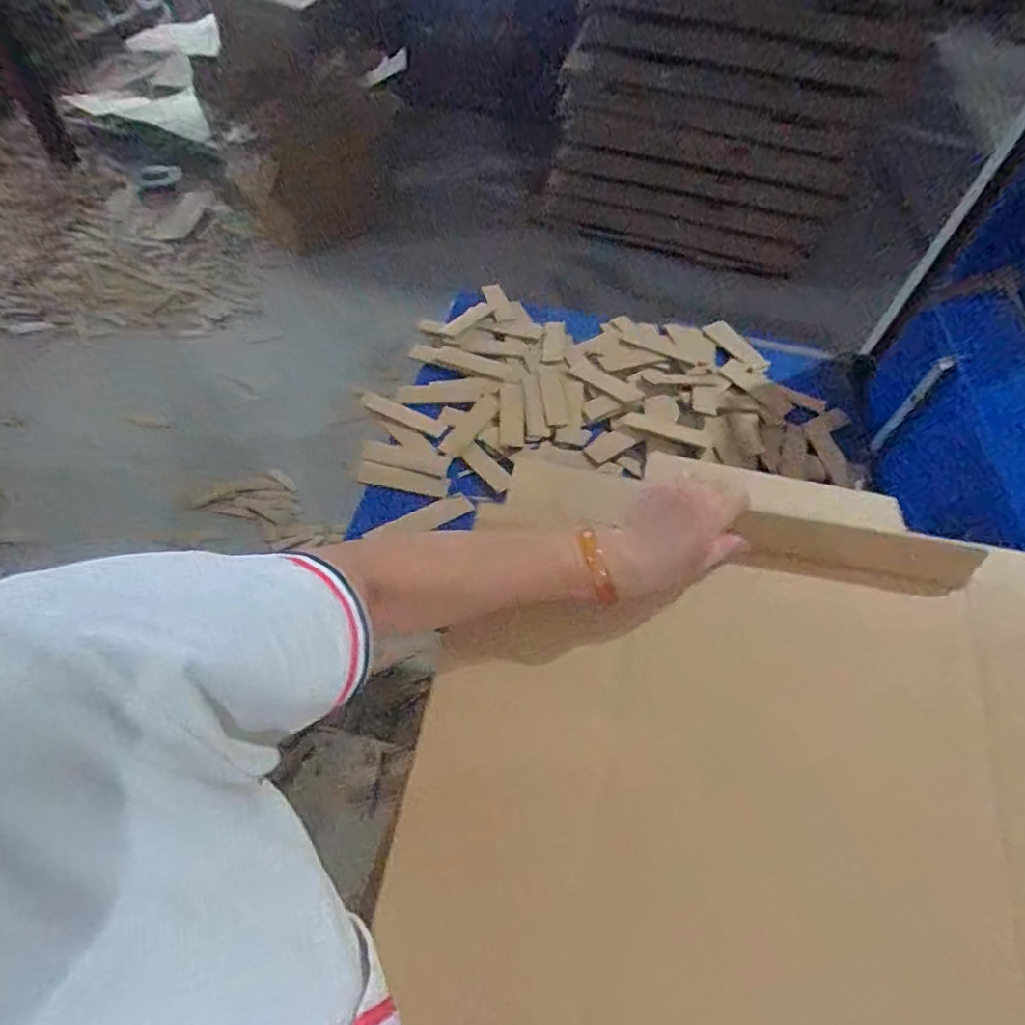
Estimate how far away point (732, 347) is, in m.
1.125
